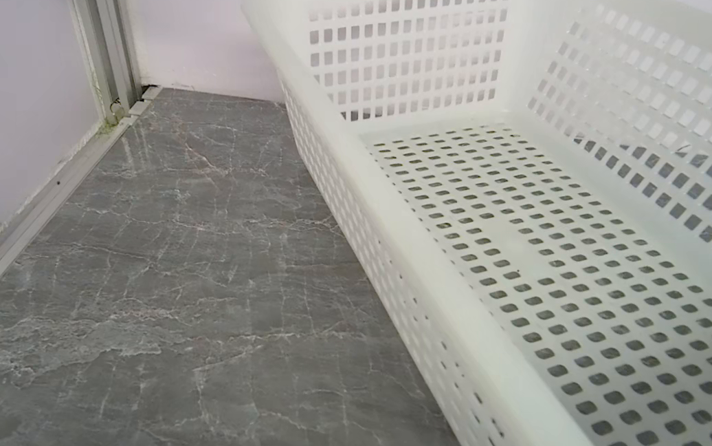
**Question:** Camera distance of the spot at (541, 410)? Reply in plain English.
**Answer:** The scene depth at the spot at (541, 410) is 106 millimetres.

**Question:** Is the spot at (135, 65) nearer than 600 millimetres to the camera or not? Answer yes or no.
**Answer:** yes

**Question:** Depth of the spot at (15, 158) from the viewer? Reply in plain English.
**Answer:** The estimated depth of the spot at (15, 158) from the camera is 330 millimetres.

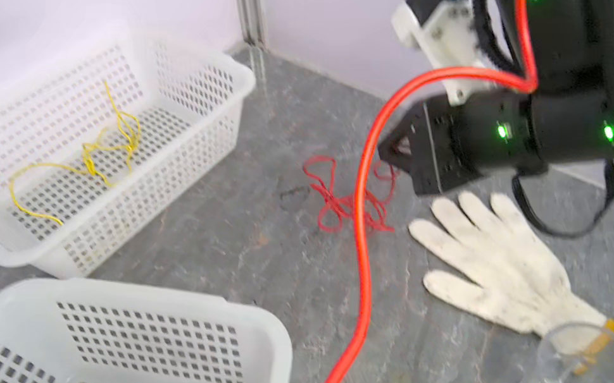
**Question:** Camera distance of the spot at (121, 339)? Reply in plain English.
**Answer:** The scene depth at the spot at (121, 339) is 374 millimetres.

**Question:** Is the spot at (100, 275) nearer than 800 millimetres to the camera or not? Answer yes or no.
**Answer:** yes

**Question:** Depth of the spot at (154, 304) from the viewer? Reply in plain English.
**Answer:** The estimated depth of the spot at (154, 304) from the camera is 344 millimetres.

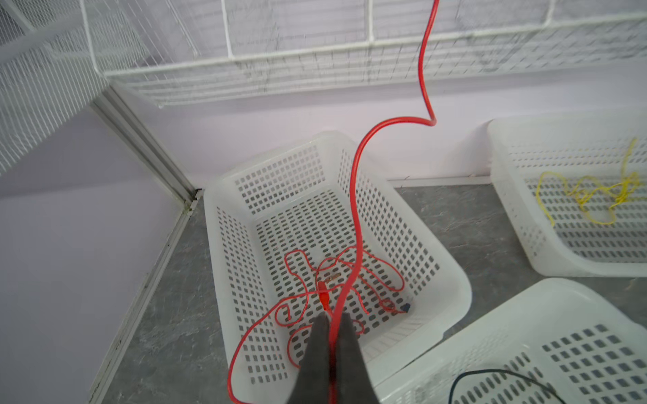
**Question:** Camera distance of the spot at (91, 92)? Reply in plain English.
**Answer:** The scene depth at the spot at (91, 92) is 235 millimetres.

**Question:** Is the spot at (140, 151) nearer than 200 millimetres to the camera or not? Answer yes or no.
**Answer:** no

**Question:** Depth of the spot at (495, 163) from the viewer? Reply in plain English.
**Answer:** The estimated depth of the spot at (495, 163) from the camera is 394 millimetres.

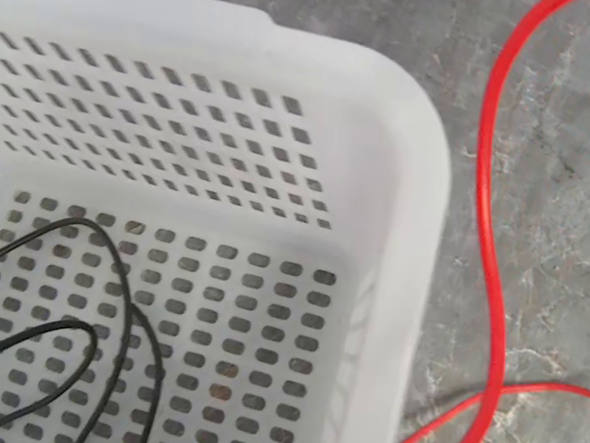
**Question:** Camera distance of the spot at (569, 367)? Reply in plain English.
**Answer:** The scene depth at the spot at (569, 367) is 213 millimetres.

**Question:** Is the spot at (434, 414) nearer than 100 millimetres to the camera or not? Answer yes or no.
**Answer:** no

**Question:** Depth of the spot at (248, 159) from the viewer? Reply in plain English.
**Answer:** The estimated depth of the spot at (248, 159) from the camera is 214 millimetres.

